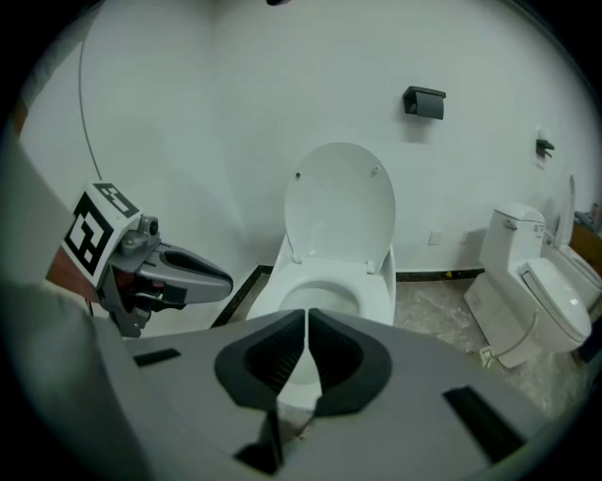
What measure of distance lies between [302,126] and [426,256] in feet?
3.39

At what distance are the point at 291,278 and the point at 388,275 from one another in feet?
0.99

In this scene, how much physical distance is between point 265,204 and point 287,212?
0.41 metres

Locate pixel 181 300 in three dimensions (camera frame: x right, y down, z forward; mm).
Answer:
(-115, 57, 100)

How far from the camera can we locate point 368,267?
1.394 feet

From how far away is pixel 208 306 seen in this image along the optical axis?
0.67 metres

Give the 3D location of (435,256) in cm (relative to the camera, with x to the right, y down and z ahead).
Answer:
(81.5, 10.8, 70.9)

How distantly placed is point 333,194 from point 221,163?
76.0 centimetres

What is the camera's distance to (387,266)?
0.40m

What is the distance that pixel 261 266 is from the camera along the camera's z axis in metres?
1.12

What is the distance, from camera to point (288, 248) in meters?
0.54

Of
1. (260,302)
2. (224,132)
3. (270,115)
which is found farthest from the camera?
(224,132)

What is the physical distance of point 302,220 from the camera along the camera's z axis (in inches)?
19.45

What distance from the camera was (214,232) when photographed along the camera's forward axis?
0.75 meters

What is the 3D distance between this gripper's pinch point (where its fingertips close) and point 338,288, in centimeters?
37.5

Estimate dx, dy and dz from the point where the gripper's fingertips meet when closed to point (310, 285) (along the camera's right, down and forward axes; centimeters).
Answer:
(2.5, 10.6, 36.5)

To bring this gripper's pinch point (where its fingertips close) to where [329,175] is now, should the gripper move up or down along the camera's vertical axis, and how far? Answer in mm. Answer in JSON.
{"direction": "up", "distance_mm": 253}

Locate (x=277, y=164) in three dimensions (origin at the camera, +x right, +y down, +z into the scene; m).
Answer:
(-0.151, -0.404, 0.713)

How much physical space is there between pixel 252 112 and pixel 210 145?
11.96 inches

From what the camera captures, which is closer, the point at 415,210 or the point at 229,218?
the point at 415,210

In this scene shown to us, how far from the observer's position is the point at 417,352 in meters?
0.04

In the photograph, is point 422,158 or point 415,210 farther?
point 415,210

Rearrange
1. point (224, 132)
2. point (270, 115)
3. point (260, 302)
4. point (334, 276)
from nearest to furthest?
1. point (260, 302)
2. point (334, 276)
3. point (270, 115)
4. point (224, 132)

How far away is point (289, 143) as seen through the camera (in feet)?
2.12

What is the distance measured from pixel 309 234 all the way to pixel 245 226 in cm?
64.8

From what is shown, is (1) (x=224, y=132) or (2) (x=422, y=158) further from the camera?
(1) (x=224, y=132)

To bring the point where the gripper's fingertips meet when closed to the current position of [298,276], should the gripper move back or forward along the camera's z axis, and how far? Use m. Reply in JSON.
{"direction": "forward", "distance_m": 0.344}
